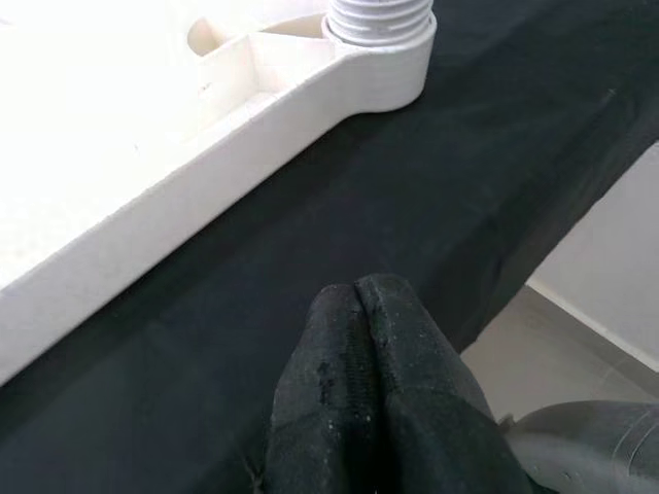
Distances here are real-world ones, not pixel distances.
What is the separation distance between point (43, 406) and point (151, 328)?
0.051 m

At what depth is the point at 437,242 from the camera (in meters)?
0.209

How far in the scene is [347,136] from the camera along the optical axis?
25.2 centimetres

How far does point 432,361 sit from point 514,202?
0.182 m

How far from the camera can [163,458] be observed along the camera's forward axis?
161 millimetres

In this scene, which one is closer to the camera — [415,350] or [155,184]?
[415,350]

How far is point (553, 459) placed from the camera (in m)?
0.313

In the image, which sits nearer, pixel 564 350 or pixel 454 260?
pixel 454 260

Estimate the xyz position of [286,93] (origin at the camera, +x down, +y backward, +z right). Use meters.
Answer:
(-0.075, -0.206, -0.022)

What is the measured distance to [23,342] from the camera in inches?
7.01

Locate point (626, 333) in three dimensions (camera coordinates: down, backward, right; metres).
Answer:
(0.189, -0.890, 0.629)

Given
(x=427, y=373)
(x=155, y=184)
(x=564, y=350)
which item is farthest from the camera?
(x=564, y=350)

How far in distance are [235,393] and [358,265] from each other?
3.15 inches

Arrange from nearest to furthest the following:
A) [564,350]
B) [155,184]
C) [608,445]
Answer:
[155,184] < [608,445] < [564,350]

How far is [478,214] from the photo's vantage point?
0.713 ft

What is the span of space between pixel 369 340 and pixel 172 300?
15.0cm

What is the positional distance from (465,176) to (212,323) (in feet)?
0.500

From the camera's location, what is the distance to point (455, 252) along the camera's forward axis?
20.8cm

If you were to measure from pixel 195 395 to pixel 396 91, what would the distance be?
19.5 cm

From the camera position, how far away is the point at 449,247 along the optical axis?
208 mm

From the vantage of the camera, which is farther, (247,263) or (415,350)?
(247,263)

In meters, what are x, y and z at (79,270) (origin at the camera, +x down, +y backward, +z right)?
(0.010, -0.175, -0.104)

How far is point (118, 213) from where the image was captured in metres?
0.171
